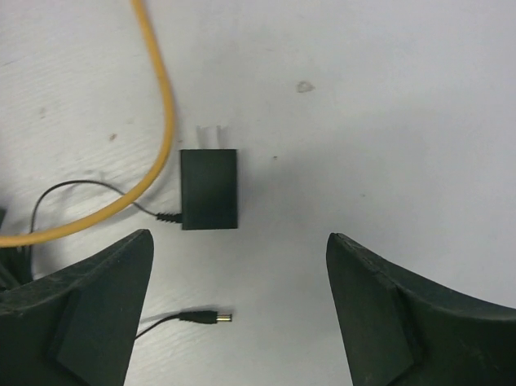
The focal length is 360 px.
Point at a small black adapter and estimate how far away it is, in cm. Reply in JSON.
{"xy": [209, 164], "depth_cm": 21.1}
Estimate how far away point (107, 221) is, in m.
0.227
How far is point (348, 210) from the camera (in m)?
0.247
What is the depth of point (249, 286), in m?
0.239
